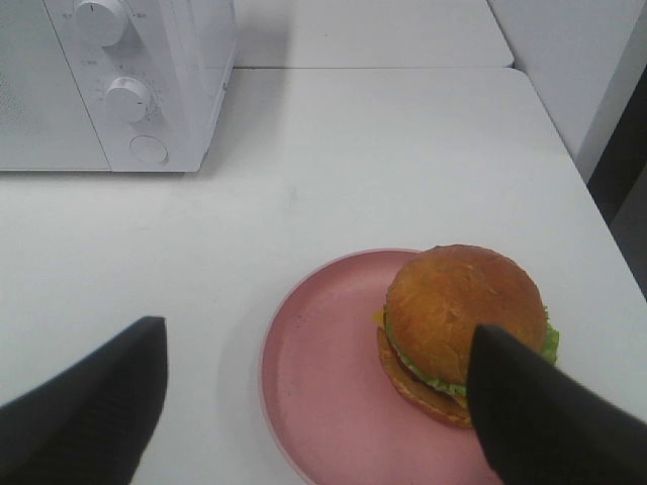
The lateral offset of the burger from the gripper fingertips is 8 cm to the right.
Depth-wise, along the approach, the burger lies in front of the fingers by 16 cm.
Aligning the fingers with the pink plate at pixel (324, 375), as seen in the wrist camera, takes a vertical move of 17 cm down.
